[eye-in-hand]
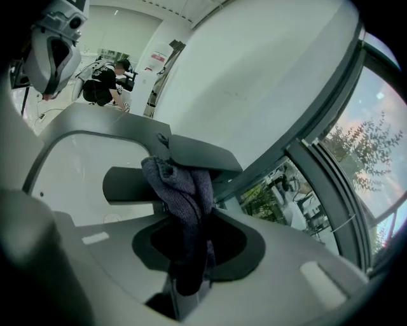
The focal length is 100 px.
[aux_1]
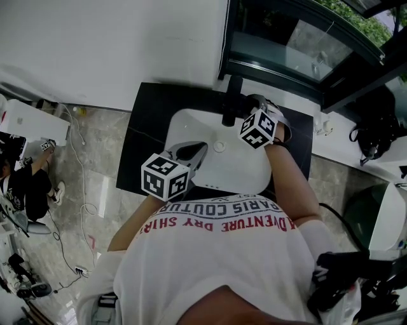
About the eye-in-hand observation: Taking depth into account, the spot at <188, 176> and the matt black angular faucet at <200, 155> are 2.9 cm apart.
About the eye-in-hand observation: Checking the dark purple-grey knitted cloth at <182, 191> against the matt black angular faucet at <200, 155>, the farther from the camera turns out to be the matt black angular faucet.
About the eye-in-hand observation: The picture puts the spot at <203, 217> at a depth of 8.6 cm.
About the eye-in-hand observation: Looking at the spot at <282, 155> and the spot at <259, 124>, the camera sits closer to the spot at <259, 124>.
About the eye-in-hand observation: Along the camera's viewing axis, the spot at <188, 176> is 9.1 cm out.
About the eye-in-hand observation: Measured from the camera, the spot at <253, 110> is 17.9 cm away.
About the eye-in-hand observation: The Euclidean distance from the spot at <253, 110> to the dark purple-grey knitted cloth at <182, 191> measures 21.0 cm.
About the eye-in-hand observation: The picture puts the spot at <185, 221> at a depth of 7.7 cm.
